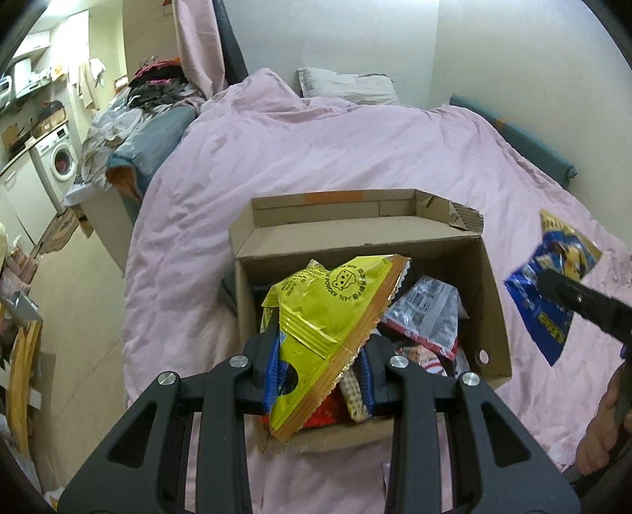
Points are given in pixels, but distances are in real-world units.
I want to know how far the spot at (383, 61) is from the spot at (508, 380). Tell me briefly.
It's about 177.0 cm.
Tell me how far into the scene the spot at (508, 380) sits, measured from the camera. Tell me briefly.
Somewhere near 18.3 cm.
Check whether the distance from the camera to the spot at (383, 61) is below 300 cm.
Yes
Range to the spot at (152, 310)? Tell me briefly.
29.9 cm.
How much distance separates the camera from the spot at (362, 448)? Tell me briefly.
Close to 21.0 cm.
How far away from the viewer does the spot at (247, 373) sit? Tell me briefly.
Maybe 7.2 cm.
